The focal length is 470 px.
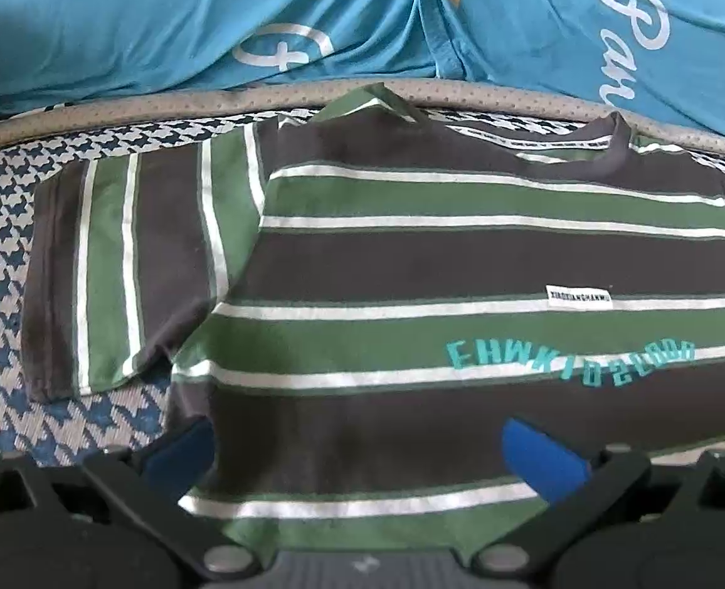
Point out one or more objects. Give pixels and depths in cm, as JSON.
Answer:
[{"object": "pillow", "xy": [230, 5], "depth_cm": 29.7}, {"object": "dark grey t-shirt", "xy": [481, 268], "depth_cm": 22.3}]

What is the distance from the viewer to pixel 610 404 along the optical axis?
0.182 m

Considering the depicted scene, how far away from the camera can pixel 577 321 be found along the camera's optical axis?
20.7 centimetres

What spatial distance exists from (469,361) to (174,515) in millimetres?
149

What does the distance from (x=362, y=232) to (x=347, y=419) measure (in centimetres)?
9.4

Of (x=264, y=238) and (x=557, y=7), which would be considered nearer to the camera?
(x=264, y=238)

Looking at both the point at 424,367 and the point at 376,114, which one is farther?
the point at 376,114

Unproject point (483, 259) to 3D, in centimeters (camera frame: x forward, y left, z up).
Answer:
(22.6, -6.0, 1.8)

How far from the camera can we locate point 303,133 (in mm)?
257

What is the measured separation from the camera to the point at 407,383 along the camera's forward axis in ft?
0.620

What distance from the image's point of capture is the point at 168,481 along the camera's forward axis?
0.327 ft

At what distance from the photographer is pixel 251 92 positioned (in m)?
0.324

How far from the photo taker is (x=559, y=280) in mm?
221

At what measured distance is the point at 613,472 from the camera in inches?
3.11

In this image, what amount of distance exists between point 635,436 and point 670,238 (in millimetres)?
138

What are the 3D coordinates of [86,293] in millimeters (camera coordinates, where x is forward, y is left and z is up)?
(209, 140, 1)

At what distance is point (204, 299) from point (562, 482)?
0.159 meters

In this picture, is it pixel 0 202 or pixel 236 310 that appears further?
pixel 0 202
